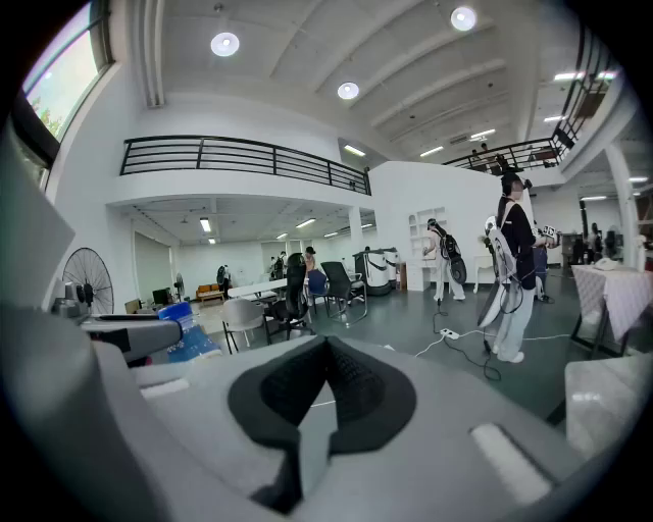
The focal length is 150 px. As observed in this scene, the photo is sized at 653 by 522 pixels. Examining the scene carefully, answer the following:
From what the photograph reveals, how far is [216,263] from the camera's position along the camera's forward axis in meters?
6.037

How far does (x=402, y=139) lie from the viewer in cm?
563.5

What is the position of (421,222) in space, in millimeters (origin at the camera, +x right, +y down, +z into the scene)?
(2397, -935, 3501)

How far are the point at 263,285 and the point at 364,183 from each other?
179.17 inches

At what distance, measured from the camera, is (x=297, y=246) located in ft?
25.866

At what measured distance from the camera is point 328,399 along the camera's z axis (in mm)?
1055

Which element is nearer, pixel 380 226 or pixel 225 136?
pixel 225 136

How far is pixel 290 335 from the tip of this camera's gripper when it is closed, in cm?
227.4

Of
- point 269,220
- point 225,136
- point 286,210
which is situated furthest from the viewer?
point 269,220

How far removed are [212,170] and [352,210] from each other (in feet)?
11.429

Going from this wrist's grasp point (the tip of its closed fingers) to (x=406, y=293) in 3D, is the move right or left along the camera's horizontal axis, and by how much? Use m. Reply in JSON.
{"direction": "right", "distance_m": 1.861}

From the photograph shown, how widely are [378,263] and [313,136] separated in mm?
4066

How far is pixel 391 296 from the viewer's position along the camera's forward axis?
3.304 meters

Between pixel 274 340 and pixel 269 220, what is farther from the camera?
pixel 269 220

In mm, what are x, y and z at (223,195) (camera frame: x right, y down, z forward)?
(-1865, -1161, 2355)

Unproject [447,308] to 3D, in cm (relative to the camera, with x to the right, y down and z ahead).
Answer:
(199.3, 81.4, 211.7)

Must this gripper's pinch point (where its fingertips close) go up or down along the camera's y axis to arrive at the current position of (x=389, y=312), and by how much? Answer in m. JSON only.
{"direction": "down", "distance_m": 0.865}

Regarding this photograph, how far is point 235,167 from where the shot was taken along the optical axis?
2566 millimetres

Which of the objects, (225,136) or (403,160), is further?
(403,160)

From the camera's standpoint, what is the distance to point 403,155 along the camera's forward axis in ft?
21.655

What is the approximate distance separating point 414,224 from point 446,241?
4.806ft

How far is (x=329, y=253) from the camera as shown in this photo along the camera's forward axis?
28.980ft

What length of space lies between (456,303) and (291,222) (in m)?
5.666

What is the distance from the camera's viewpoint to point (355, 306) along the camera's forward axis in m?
3.009

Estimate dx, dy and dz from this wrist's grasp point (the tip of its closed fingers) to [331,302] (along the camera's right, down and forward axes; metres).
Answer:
(0.094, 0.962, 3.461)

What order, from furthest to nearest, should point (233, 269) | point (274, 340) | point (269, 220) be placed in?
1. point (233, 269)
2. point (269, 220)
3. point (274, 340)

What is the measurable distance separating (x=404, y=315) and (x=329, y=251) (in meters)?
6.826
